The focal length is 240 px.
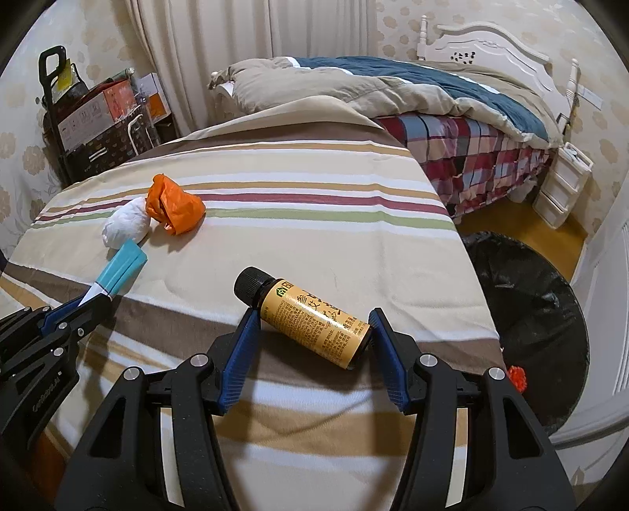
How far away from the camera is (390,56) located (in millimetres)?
1814

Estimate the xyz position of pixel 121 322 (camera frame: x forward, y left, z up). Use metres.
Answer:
(0.129, 0.140, -0.050)

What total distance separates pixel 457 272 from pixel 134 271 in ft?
0.790

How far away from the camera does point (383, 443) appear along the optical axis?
0.280ft

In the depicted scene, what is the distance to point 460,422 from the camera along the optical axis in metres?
0.086

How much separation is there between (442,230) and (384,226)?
5.0cm

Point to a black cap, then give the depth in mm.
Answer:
(253, 286), 115 mm

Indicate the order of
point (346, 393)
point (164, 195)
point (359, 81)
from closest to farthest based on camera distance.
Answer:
point (346, 393)
point (164, 195)
point (359, 81)

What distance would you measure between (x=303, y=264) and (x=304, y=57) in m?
2.179

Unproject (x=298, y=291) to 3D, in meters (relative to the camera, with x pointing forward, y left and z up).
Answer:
(0.113, 0.008, -0.018)

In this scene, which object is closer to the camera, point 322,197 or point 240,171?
point 322,197

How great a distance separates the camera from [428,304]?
134 mm

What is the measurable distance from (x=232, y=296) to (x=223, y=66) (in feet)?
6.414

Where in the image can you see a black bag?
[527,311]

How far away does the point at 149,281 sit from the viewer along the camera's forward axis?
153mm

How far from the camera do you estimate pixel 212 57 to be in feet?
4.013

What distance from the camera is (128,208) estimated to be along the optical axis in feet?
0.551

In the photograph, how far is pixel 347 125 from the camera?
29.0 centimetres

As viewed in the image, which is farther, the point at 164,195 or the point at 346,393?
the point at 164,195
